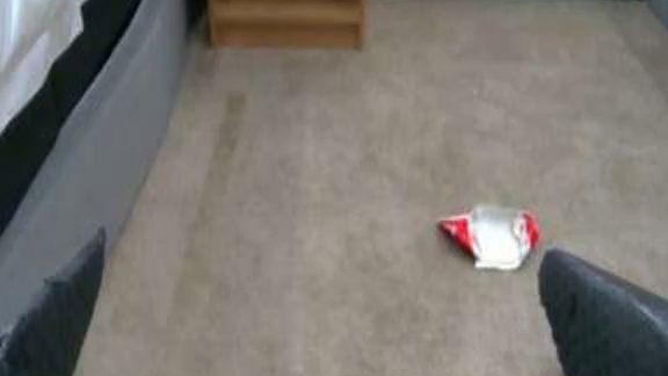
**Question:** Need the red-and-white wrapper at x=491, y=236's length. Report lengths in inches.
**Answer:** around 5.8 inches

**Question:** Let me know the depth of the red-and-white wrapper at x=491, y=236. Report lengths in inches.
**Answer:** around 37.2 inches

